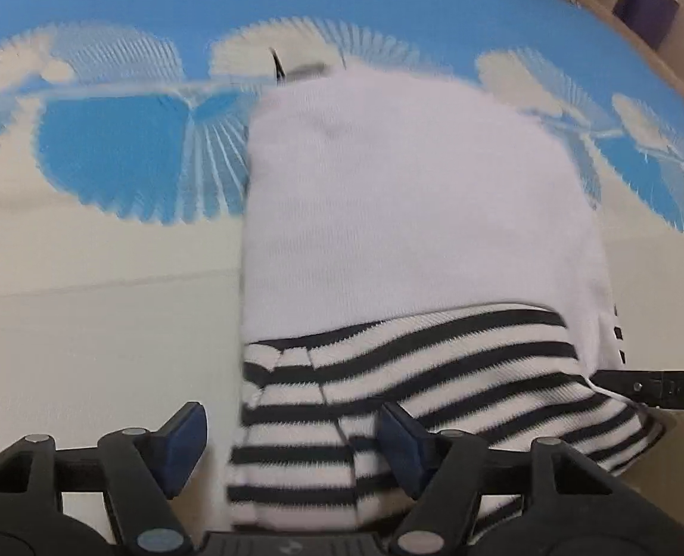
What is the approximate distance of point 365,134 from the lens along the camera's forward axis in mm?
224

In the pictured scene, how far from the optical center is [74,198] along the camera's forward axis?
10.09 inches

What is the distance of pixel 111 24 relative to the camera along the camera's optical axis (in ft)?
1.278

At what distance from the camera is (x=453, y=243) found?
20.1cm

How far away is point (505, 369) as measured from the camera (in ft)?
0.578

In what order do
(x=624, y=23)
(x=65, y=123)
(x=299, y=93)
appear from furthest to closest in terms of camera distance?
(x=624, y=23), (x=65, y=123), (x=299, y=93)

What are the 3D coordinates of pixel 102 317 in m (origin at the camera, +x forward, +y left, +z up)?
(0.219, 0.133, -0.021)

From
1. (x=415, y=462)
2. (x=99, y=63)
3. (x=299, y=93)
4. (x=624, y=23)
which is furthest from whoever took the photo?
(x=624, y=23)

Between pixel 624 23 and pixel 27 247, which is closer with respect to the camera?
pixel 27 247

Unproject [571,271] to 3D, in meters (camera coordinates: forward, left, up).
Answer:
(0.242, -0.139, 0.006)

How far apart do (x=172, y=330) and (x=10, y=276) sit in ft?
0.375

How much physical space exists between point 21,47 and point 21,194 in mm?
252

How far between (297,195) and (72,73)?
0.980ft

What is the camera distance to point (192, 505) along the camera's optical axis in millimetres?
180

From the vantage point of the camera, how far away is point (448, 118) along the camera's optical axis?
24.2cm

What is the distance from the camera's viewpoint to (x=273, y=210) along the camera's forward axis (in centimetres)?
21.6

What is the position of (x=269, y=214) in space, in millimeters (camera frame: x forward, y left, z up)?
(215, 36, 32)

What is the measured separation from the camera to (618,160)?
0.483m

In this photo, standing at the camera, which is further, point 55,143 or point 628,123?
point 628,123

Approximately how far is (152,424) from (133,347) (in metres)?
0.045

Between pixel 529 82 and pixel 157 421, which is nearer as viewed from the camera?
pixel 157 421

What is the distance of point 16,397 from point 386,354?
0.627 feet
